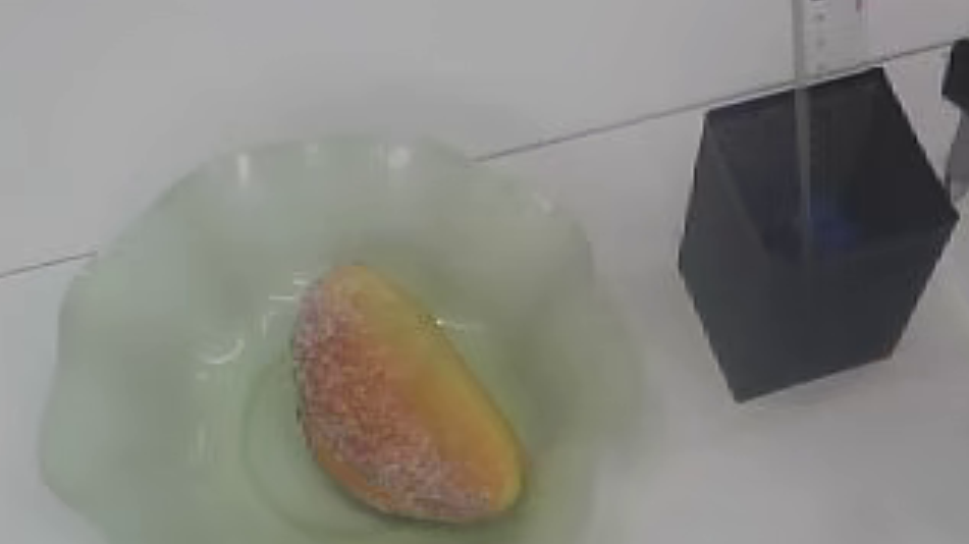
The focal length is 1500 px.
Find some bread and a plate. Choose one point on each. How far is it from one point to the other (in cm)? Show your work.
Bread: at (401, 426), depth ≈ 54.3 cm
Plate: at (172, 441), depth ≈ 58.9 cm
Difference across the image ≈ 9.5 cm
Depth difference = 58.9 − 54.3 = 4.6 cm
Distance = √(difference across the image² + depth difference²) = √(9.5² + 4.6²) = 10.6 cm
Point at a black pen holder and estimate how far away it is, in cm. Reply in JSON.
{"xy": [802, 282], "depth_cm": 53.8}
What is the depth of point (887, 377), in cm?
62.7
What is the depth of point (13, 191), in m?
0.66
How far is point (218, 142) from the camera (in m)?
0.67
